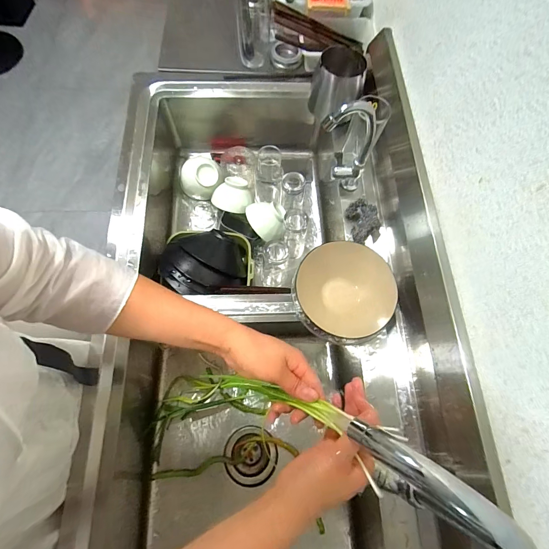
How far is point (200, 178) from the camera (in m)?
0.781
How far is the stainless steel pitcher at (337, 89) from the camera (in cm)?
69.4
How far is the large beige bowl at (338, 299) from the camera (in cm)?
55.1
